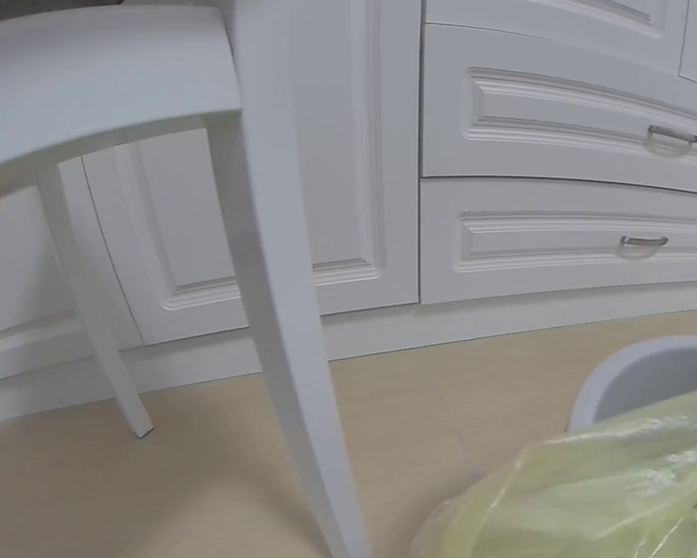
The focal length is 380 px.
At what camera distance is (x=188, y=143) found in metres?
0.446

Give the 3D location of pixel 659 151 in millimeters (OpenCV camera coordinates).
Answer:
(459, -232, 470)

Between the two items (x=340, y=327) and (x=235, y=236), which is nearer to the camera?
(x=235, y=236)

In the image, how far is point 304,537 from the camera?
0.316 meters

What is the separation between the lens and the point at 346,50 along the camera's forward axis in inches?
16.52

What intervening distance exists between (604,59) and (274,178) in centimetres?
51.7

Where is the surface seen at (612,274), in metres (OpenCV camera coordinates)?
(0.444, -0.028, 0.559)

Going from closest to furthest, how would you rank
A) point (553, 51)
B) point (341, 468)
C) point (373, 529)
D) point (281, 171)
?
point (281, 171) → point (341, 468) → point (373, 529) → point (553, 51)

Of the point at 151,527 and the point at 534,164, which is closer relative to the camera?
the point at 151,527

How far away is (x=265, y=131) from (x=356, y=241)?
1.208 feet

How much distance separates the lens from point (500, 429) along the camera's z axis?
1.339 ft

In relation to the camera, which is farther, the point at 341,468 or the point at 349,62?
the point at 349,62

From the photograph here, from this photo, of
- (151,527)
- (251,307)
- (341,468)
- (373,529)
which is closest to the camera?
(251,307)

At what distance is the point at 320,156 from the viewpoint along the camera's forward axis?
465 millimetres

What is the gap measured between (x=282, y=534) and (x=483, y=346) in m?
0.411

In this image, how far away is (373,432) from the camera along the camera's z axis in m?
0.436

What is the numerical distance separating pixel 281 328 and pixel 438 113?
38.2 centimetres

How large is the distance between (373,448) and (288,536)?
14.1cm

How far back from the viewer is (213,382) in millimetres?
578

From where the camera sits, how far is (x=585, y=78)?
0.431 meters

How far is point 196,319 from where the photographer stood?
0.529 metres

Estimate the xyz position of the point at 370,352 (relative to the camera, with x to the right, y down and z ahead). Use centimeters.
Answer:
(3.2, 11.3, 58.9)

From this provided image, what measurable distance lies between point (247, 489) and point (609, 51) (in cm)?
71.0
